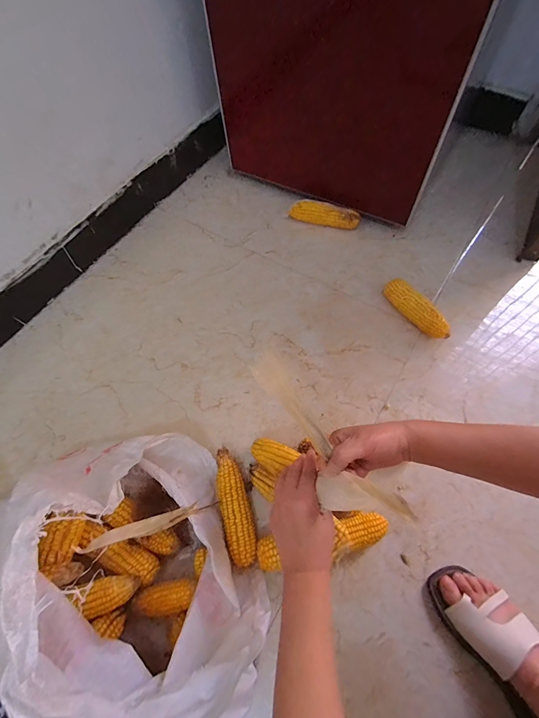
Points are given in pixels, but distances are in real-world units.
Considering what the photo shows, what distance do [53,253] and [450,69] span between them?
0.865 meters

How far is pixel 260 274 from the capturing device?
2.665 feet

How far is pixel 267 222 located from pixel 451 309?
0.518 meters

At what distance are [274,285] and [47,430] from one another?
1.904 feet

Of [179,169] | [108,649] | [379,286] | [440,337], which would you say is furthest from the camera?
[179,169]

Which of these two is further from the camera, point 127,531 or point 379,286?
point 379,286

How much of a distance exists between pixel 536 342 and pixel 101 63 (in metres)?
2.374

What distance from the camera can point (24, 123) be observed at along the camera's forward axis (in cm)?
63.0

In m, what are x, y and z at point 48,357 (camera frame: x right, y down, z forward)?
(-0.496, -0.003, 0.735)

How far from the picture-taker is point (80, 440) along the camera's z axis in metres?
0.645

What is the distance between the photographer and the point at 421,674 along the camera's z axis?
46.6cm

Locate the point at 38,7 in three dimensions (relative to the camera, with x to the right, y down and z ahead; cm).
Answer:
(-41.4, -63.1, 58.6)

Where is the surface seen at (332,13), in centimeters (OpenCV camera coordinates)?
(12.2, -67.2, 63.4)

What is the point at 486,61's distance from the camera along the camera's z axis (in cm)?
88.5

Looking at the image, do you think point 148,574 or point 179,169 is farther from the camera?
point 179,169

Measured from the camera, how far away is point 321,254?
32.63 inches

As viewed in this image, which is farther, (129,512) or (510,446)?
(129,512)

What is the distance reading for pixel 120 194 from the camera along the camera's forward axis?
83.8 cm

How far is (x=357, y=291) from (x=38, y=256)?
2.421 ft

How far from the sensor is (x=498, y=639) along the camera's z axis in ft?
1.495

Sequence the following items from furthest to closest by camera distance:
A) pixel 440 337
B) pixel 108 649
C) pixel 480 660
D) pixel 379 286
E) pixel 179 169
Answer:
pixel 179 169 → pixel 379 286 → pixel 440 337 → pixel 480 660 → pixel 108 649

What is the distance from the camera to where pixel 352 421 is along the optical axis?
0.641 metres

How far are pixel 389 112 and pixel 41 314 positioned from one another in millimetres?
899
